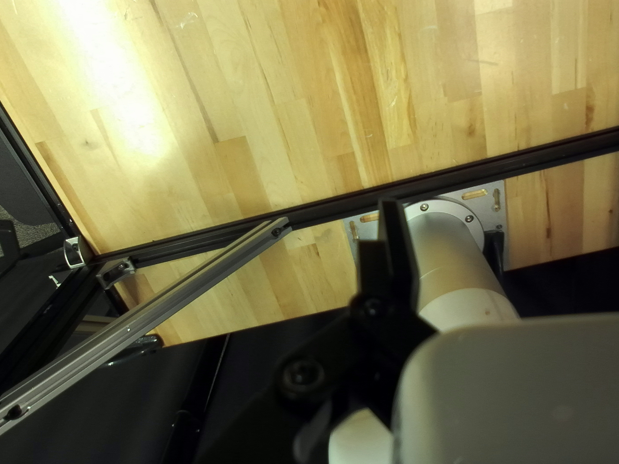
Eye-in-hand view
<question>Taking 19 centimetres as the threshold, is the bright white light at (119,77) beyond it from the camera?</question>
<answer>Yes</answer>
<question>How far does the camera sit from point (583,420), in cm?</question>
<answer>~5.9 centimetres</answer>
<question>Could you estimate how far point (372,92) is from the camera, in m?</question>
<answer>~0.453 metres</answer>
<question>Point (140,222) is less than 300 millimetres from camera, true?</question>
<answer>No</answer>
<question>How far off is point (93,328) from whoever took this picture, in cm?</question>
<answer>~49.2 centimetres</answer>
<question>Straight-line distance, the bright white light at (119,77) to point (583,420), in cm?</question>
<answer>~48.4 centimetres</answer>
